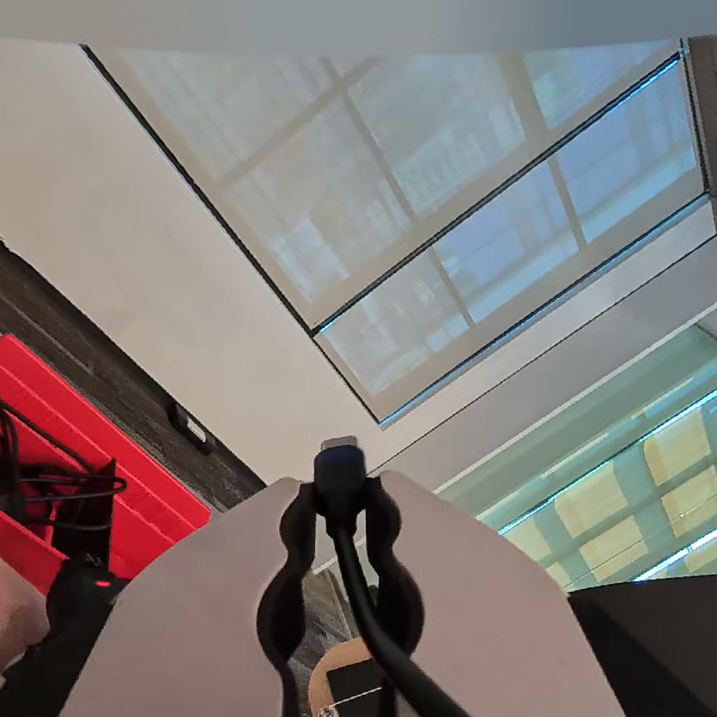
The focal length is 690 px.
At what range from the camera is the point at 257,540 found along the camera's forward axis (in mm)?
105

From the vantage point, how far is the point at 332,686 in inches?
21.25

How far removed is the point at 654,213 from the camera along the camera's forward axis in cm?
382.9

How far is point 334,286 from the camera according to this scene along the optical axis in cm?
347.8

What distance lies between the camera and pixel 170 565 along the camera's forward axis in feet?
0.321

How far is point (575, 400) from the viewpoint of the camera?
3.942 metres

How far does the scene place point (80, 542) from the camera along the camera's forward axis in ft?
1.800

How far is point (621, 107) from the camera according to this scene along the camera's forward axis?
11.483 ft
